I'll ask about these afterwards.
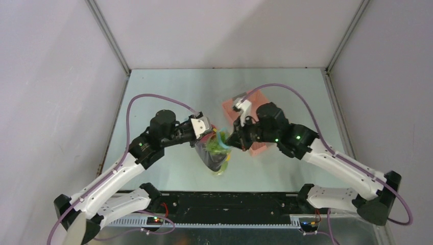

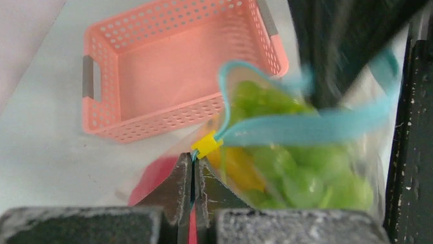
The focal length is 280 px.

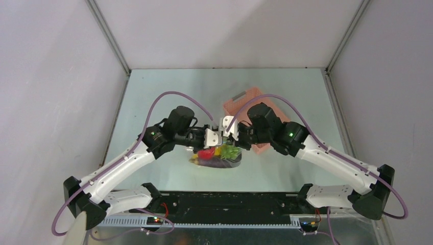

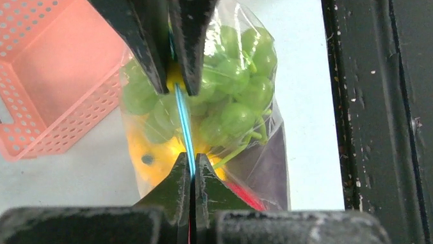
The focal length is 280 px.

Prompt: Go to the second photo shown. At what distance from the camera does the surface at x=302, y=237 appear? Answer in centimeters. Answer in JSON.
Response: {"estimate_cm": 3.2}

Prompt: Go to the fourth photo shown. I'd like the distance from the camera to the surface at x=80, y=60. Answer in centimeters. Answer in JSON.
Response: {"estimate_cm": 41.1}

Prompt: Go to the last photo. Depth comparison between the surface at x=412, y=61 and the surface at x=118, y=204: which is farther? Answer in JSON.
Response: {"estimate": "surface at x=118, y=204"}

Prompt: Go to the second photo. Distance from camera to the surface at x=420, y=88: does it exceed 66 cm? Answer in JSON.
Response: {"estimate": false}

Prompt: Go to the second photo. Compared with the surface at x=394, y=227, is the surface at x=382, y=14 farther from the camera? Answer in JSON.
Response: {"estimate": false}

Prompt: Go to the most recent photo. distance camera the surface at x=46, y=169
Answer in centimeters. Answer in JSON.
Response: {"estimate_cm": 40.2}

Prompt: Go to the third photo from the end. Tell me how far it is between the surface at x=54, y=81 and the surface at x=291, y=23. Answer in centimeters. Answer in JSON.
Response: {"estimate_cm": 48.0}

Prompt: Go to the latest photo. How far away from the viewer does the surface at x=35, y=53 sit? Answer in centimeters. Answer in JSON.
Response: {"estimate_cm": 42.9}

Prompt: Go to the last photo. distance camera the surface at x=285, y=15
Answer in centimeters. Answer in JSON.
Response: {"estimate_cm": 36.2}

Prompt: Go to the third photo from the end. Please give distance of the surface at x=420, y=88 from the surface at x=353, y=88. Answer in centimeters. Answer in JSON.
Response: {"estimate_cm": 32.6}

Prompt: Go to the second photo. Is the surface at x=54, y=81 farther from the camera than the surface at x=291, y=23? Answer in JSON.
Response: {"estimate": true}

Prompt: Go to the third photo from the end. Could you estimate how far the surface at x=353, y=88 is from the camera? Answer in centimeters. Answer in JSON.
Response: {"estimate_cm": 13.4}

